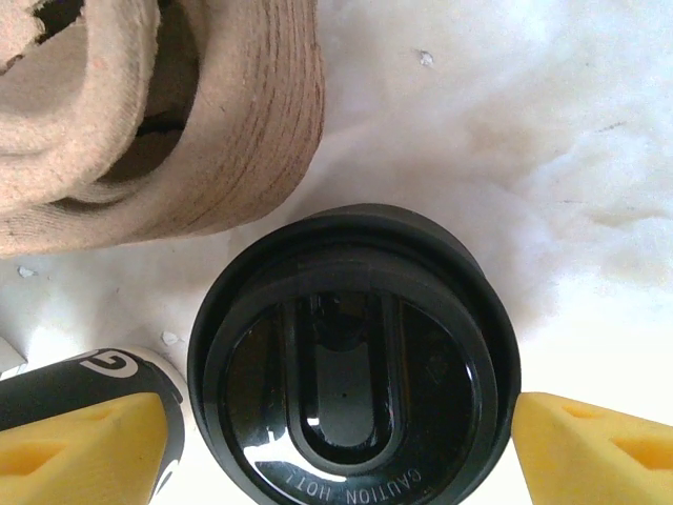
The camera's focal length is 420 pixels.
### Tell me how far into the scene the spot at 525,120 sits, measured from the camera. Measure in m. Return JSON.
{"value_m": 0.131}

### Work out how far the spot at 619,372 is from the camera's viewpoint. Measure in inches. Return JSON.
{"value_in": 5.3}

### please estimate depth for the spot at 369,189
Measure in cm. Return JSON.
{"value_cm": 14.7}

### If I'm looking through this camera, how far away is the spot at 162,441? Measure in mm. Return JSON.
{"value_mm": 94}

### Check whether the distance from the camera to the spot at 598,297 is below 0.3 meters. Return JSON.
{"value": true}

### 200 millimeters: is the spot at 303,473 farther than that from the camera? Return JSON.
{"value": false}

